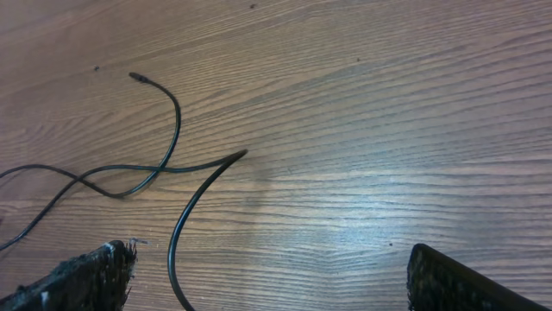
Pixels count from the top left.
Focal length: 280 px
What is the depth value of pixel (x=21, y=173) (m)? Just the number. 0.427
Camera-to-pixel (x=274, y=228) range (m)? Just the number. 0.275
Checking: how far is pixel (x=373, y=290) from my camera right now (m)? Just the number. 0.232
Tell me how far into the scene pixel (x=131, y=211) sits, measured from the camera. In m, please. Just the number. 0.337
How far from the camera would you say pixel (x=470, y=55) is (m)? Just the number. 0.269
Estimate how far from the lens pixel (x=402, y=151) is. In m, please. Just the number. 0.260
how far away is pixel (x=542, y=224) from the camera in this shot
In m, please. Just the number. 0.211
